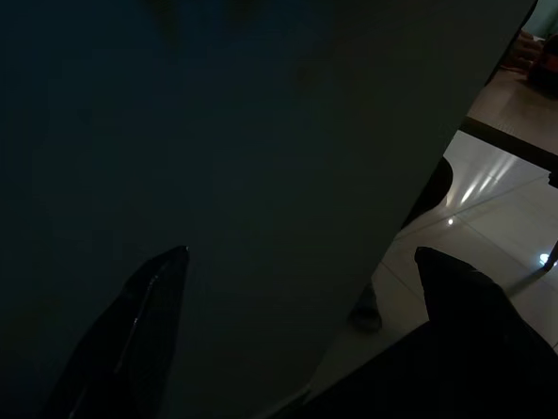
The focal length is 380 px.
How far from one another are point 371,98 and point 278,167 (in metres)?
0.096

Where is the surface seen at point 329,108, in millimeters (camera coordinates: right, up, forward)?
(39, 76, 288)

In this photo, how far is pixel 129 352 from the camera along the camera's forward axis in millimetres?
68

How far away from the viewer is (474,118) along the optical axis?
503 millimetres

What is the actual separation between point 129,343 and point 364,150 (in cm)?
31.2

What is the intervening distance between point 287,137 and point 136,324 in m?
0.226

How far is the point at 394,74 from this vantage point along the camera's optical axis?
0.307 metres

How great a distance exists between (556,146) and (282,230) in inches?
15.26

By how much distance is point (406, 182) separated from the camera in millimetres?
442

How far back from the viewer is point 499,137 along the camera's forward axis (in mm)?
491

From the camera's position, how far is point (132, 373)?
67mm

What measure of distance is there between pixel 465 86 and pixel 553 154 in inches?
7.01

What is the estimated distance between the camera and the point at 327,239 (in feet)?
1.379

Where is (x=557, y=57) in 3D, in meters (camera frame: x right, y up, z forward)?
(0.504, 0.274, 0.685)

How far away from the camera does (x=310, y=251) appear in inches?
16.32

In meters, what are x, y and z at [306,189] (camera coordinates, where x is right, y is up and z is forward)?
(0.024, 0.017, 0.338)

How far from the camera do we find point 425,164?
0.441 meters
